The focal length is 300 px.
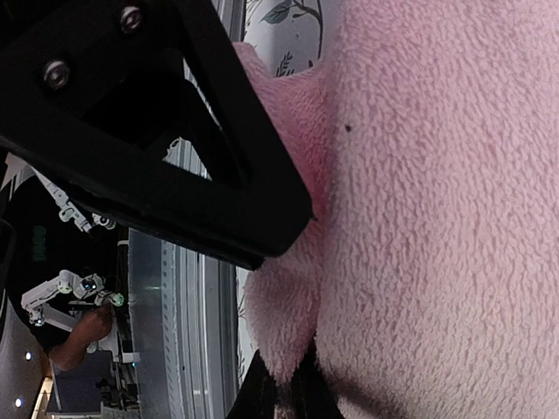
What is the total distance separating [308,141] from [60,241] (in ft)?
3.349

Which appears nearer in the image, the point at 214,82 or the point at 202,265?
the point at 214,82

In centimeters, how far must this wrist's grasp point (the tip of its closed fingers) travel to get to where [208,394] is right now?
12.3

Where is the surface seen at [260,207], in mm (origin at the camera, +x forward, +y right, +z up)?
(62, -4, 0)

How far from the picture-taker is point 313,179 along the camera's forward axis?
0.086m

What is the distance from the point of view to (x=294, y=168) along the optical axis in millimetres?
66

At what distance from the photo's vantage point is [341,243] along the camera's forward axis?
0.077 meters

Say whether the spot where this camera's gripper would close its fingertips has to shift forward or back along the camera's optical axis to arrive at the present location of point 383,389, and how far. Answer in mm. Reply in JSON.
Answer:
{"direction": "back", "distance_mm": 28}

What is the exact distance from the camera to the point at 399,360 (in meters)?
0.062

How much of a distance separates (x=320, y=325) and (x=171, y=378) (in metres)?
0.248

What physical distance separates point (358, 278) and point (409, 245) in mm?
16

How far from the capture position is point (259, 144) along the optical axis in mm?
63

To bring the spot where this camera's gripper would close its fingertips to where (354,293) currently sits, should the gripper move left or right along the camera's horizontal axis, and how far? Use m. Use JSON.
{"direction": "right", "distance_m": 0.017}

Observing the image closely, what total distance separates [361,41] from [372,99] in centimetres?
1.8

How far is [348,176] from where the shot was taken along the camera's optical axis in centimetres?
7.7

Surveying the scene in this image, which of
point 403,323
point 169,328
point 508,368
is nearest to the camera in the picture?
point 508,368

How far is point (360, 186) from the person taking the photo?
73mm

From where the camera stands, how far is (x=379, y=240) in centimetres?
6.9

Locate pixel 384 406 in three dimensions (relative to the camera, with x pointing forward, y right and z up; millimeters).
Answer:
(65, 28, -54)

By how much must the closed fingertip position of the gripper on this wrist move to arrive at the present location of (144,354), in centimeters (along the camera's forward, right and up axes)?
(31.2, -22.1, -18.5)

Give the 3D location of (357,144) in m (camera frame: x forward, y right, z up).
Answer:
(0.074, 0.020, 0.016)

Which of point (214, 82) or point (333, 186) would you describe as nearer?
point (214, 82)

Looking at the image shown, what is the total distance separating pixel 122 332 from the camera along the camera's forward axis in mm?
628

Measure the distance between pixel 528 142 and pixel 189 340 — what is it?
232 millimetres

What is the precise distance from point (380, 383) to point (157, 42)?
0.345 feet

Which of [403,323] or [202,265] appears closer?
[403,323]

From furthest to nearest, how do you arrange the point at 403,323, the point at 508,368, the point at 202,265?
the point at 202,265 → the point at 403,323 → the point at 508,368
